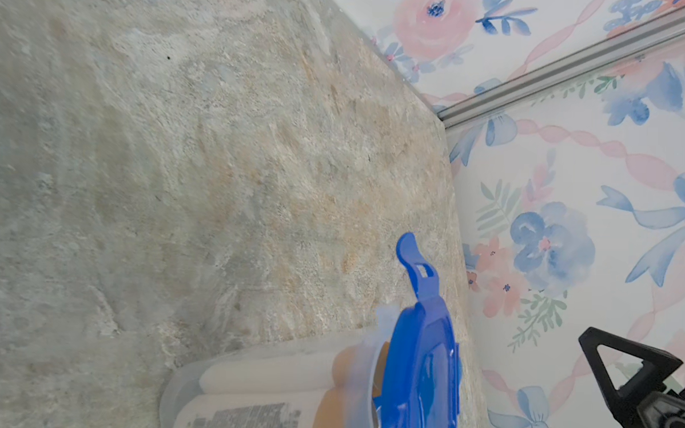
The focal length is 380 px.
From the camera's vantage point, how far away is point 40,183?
0.648ft

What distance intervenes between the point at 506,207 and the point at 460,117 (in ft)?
0.62

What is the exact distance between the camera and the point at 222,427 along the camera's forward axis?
177mm

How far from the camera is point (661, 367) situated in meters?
0.26

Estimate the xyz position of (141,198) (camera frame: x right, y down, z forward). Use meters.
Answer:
(-0.111, -0.007, 0.233)

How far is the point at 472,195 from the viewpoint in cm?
73.8

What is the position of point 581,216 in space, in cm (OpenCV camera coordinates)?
(41.2, 0.4, 61.9)

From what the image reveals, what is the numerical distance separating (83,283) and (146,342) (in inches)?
1.60

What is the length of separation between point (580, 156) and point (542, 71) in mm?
158

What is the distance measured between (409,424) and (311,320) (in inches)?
8.49

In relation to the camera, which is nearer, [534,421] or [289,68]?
[289,68]

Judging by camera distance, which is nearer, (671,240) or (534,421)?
(671,240)

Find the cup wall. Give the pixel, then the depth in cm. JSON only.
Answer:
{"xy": [199, 414], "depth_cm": 19.2}

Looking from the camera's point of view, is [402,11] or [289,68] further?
[402,11]

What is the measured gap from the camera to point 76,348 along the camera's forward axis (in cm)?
18.8

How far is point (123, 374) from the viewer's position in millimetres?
200

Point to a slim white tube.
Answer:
[269,370]

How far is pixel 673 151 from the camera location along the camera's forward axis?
56.0 centimetres

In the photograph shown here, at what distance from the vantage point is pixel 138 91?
0.25 meters
